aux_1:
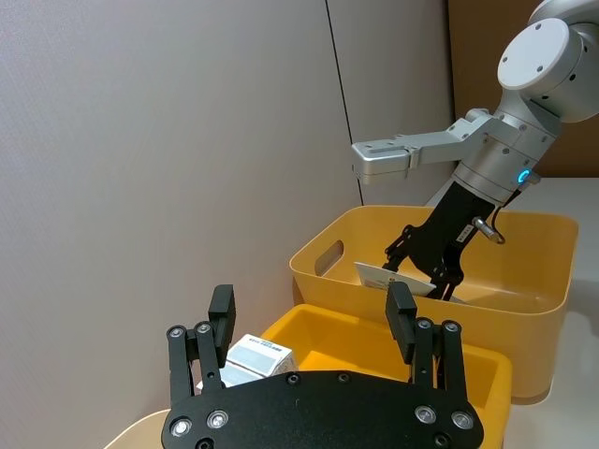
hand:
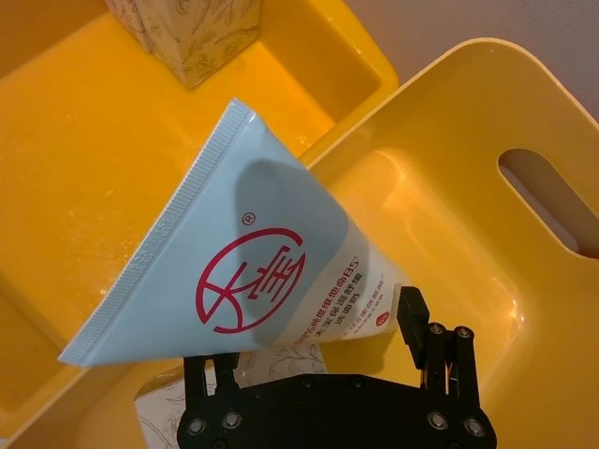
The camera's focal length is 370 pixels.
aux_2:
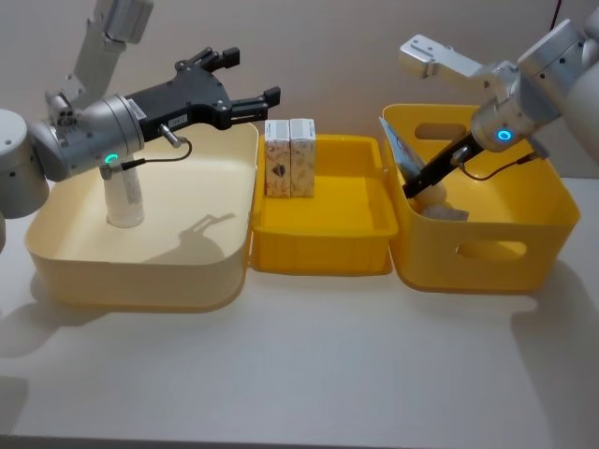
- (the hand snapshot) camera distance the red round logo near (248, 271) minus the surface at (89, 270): -10.9 centimetres
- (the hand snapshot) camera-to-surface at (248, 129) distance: 9.0 centimetres
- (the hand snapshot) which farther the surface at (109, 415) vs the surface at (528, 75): the surface at (109, 415)
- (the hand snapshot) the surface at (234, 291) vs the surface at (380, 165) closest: the surface at (234, 291)
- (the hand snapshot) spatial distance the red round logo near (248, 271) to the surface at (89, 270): 15.6 centimetres
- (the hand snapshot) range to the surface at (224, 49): 22.9 centimetres
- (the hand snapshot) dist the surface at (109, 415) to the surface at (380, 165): 23.5 centimetres
